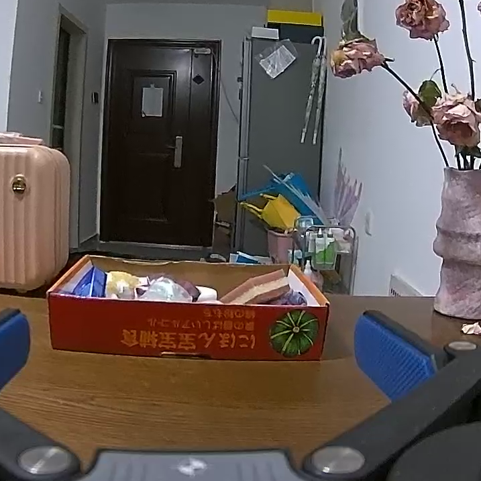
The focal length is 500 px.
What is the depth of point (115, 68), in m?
5.066
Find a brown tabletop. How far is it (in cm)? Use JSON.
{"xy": [193, 390], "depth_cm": 48.4}
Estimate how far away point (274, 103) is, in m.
3.271
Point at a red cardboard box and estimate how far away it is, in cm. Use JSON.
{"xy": [186, 333], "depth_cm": 55.8}
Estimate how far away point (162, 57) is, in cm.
503.2
